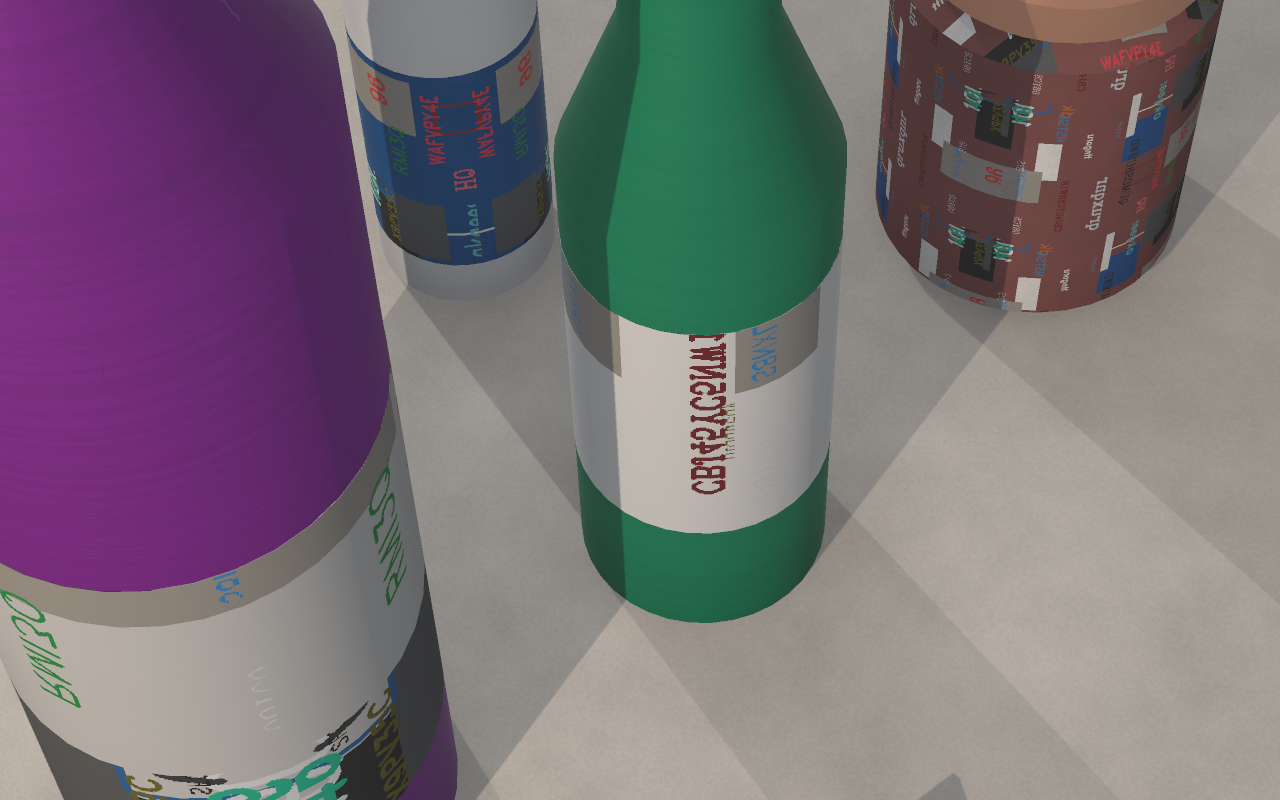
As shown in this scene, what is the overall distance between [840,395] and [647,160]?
0.572 feet

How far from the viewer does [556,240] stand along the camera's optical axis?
2.296 feet

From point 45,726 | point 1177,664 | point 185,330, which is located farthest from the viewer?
point 1177,664

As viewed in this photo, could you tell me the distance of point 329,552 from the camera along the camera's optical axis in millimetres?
475

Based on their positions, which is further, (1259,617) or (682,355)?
(1259,617)

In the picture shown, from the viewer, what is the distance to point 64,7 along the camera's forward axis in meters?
0.374

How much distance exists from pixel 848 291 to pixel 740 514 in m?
0.113

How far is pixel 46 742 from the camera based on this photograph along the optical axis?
532 mm

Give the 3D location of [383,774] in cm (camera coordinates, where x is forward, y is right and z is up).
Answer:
(54.7, -5.4, -7.8)

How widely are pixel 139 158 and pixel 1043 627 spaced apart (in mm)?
308

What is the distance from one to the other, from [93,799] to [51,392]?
0.154 meters

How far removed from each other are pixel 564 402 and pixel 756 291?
0.489 feet

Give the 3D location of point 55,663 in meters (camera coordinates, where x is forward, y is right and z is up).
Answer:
(0.486, -0.108, -0.049)

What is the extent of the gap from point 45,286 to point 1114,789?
30.8 centimetres

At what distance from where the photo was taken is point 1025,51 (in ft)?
1.976

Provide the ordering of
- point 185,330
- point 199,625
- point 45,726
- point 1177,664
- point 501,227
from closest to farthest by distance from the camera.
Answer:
point 185,330
point 199,625
point 45,726
point 1177,664
point 501,227

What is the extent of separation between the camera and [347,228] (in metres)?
0.432

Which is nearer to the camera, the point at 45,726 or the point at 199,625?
the point at 199,625

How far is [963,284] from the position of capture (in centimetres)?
67.3

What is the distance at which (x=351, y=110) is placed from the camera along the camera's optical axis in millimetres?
729

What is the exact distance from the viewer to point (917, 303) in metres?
0.685

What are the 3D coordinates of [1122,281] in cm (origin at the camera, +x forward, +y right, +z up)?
(67.5, 12.4, 3.0)
